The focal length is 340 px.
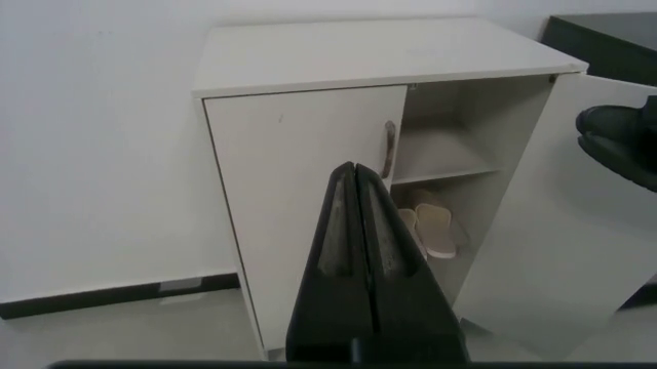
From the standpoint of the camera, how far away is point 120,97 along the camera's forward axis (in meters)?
0.638

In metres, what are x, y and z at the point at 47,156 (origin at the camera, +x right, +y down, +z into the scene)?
(-0.584, -0.069, 0.687)

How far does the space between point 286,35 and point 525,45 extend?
0.387 m

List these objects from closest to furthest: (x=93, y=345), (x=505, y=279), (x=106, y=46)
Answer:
(x=106, y=46), (x=505, y=279), (x=93, y=345)

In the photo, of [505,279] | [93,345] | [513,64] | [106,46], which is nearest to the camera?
[513,64]

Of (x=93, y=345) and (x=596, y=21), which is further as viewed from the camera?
(x=93, y=345)

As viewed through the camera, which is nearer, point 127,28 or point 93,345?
point 127,28

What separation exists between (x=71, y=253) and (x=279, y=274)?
2.013 feet

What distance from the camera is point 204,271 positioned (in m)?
1.005

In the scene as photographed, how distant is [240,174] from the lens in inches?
18.65

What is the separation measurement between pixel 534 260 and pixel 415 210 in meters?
0.267

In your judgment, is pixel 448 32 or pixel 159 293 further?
pixel 159 293

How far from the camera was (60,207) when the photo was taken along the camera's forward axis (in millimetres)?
772

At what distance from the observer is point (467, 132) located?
73.6 centimetres

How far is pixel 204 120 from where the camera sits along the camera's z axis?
407 millimetres

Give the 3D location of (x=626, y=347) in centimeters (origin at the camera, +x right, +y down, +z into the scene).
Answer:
(88.9, 47.4, 98.5)

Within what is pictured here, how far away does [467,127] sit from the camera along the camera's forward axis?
29.15 inches

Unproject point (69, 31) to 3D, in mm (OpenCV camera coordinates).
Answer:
(-436, -267, 555)

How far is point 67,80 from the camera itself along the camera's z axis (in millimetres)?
602

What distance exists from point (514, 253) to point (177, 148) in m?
0.753

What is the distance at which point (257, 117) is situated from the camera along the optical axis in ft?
1.380

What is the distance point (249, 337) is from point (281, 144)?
2.393 ft

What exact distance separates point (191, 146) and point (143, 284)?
1.730 feet
